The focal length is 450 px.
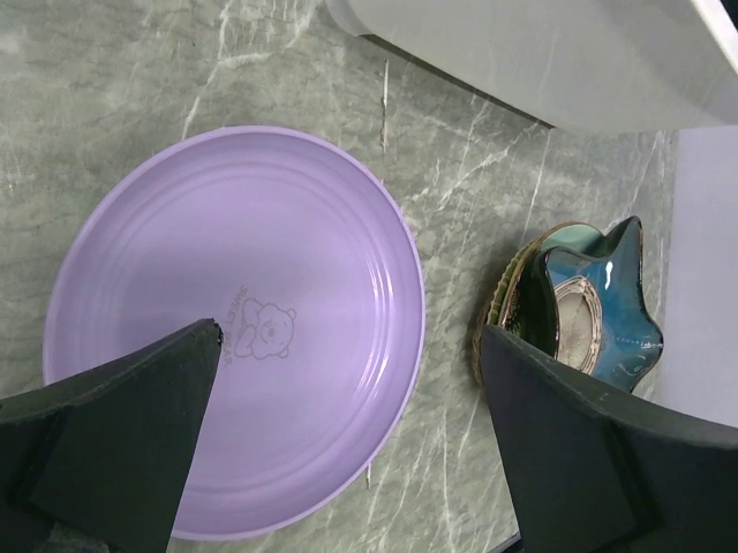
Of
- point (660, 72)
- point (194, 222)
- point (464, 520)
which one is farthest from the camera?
point (464, 520)

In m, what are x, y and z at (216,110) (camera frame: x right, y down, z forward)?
(-0.074, -0.083, 0.220)

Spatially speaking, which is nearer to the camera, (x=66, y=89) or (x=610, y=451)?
(x=610, y=451)

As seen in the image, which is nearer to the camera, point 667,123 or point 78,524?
point 78,524

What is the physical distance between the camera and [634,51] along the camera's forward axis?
0.750ft

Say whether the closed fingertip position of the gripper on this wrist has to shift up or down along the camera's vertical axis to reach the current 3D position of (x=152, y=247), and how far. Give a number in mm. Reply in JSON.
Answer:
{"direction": "up", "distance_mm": 32}

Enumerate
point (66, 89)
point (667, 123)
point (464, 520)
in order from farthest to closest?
point (464, 520) > point (667, 123) > point (66, 89)

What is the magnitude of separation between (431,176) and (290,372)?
0.559 ft

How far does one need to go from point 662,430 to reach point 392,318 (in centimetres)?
22.4

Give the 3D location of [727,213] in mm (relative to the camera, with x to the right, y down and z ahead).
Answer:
(535, -98, 664)

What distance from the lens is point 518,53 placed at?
25.0 cm

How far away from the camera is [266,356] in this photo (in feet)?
0.800

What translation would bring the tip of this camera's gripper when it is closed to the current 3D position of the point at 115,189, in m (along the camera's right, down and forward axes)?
(-0.092, -0.053, 0.025)

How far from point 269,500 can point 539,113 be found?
12.98 inches

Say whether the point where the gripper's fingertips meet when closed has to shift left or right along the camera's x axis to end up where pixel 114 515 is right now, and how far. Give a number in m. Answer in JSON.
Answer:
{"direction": "left", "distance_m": 0.045}

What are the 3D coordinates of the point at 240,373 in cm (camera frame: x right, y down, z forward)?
(-6.6, 4.9, 23.5)

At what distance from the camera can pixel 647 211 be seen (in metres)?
0.610

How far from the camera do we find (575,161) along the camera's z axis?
464 mm

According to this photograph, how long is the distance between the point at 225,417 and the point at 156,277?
0.080 metres

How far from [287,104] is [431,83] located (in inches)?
4.82

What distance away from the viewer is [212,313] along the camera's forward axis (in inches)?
8.85

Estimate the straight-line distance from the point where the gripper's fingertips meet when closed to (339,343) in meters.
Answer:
0.127

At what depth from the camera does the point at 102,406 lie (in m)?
0.084

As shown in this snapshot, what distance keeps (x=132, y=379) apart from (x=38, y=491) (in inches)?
1.12

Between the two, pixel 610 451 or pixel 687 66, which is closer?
pixel 610 451

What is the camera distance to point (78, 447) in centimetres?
7.8

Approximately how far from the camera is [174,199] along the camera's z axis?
21.0 centimetres
